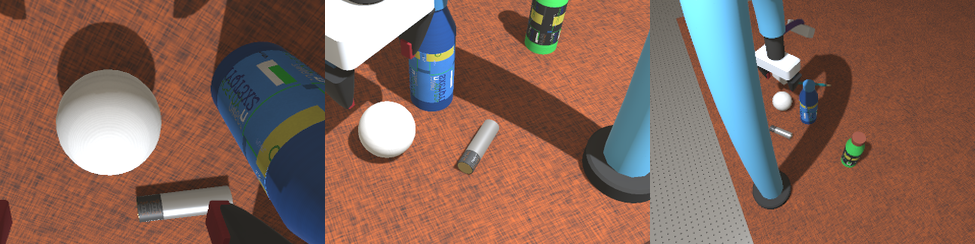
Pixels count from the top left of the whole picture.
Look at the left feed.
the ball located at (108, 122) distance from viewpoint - 161 millimeters
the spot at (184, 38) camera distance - 202 millimeters
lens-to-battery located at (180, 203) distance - 243 millimeters
